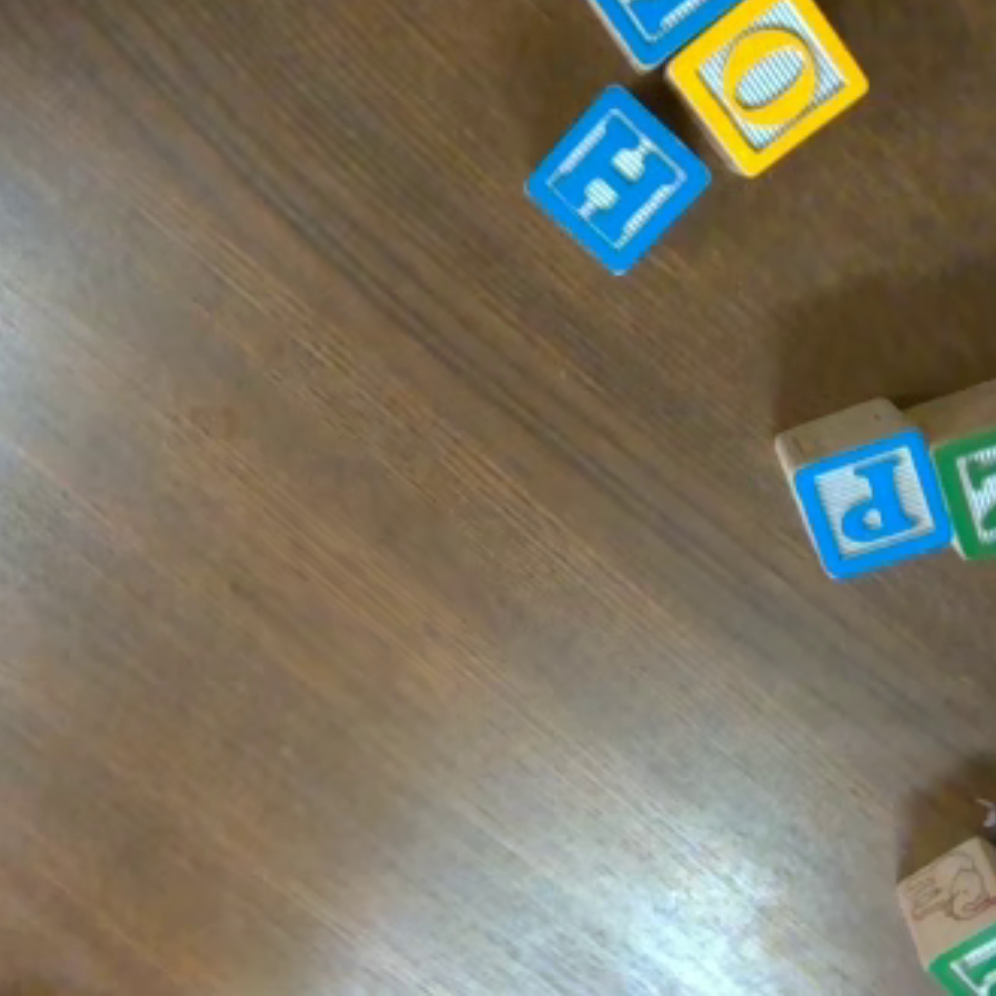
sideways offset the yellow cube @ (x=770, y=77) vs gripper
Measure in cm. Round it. right by 7cm
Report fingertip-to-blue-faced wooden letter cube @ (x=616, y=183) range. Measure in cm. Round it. 16cm
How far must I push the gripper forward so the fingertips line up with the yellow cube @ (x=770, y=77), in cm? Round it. 15cm
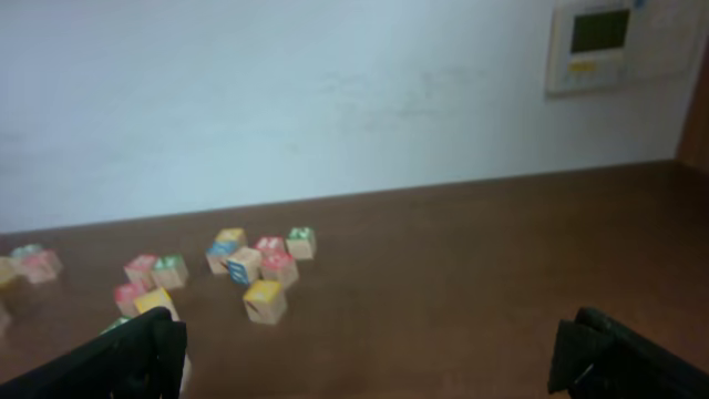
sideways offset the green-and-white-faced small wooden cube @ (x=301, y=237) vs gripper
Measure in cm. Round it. left by 7cm
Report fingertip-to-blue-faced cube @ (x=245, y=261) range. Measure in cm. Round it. 36cm
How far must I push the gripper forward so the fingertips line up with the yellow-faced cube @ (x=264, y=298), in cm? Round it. 22cm
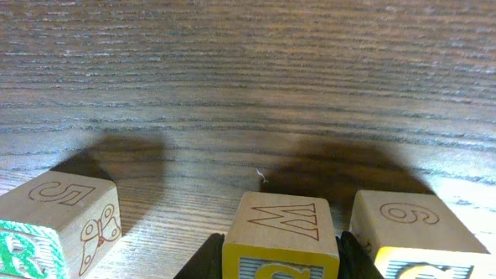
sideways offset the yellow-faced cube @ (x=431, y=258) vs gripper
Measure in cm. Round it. right by 5cm
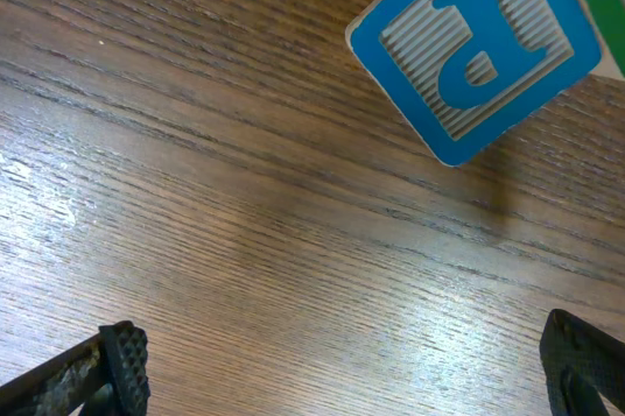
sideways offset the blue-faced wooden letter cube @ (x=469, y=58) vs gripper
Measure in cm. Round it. right by 2cm
